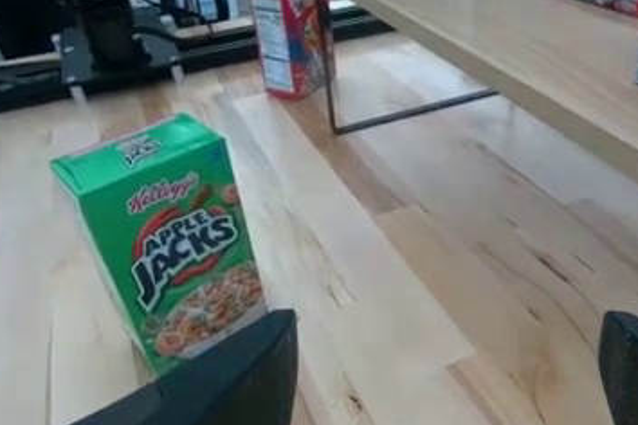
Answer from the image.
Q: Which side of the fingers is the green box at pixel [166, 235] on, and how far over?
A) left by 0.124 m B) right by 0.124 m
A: A
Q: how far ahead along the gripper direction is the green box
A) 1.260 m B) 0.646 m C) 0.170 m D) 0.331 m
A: C
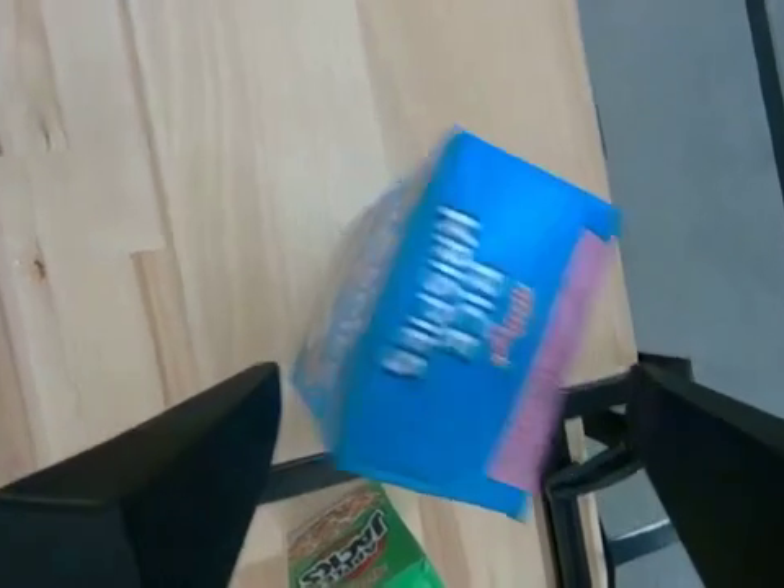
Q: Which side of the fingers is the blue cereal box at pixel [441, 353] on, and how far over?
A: Left by 0.004 m
